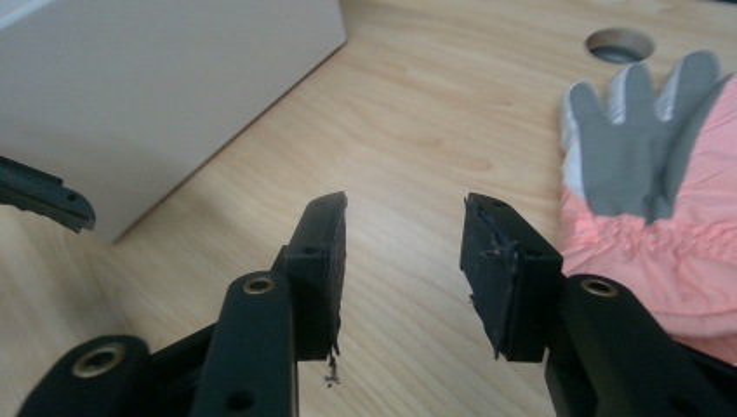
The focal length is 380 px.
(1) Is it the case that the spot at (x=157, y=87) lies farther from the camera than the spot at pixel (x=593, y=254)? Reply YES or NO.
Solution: YES.
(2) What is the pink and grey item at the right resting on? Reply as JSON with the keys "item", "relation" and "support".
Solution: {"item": "pink and grey glove", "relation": "on", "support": "light wooden surface"}
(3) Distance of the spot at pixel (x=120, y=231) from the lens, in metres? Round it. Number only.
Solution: 0.28
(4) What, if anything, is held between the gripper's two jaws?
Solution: nothing
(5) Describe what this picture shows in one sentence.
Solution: An open black gripper is seen over a light wood-grain surface, with a pink and grey glove on the right and a pale flat-sided object at the upper left.
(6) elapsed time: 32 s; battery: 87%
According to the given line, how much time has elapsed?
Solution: 32 s
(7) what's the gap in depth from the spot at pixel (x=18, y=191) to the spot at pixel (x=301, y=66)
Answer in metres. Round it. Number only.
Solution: 0.20
